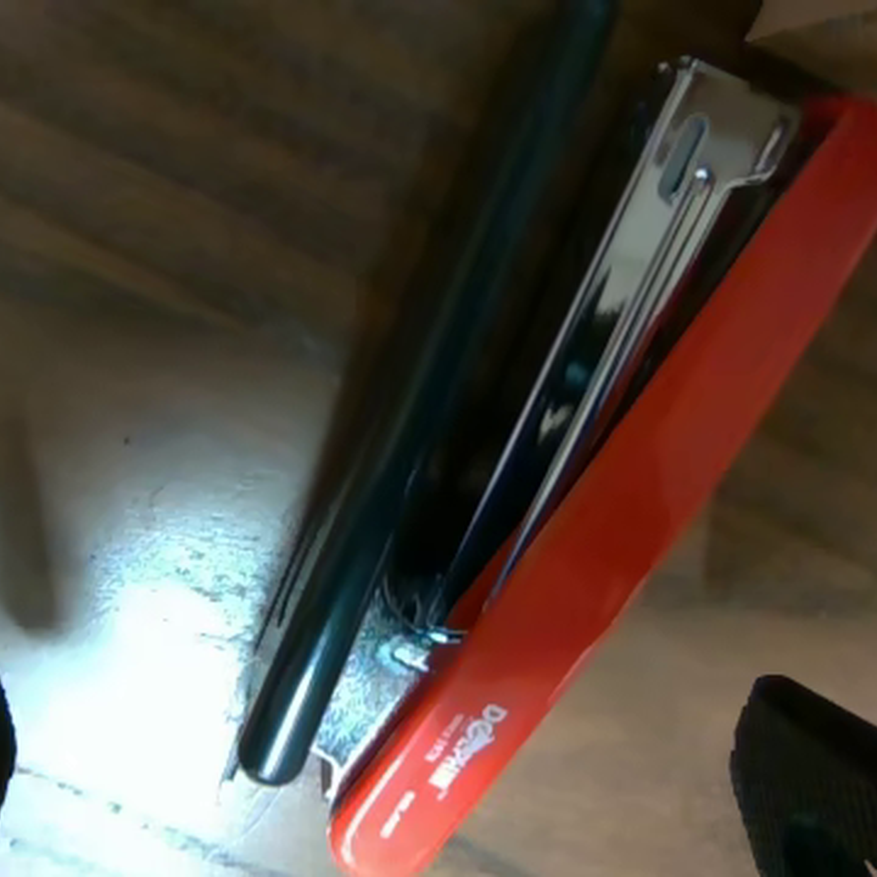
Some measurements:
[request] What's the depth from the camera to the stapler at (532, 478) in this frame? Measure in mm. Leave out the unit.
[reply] 87
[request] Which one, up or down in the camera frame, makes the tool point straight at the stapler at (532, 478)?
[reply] up
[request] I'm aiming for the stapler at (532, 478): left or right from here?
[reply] right
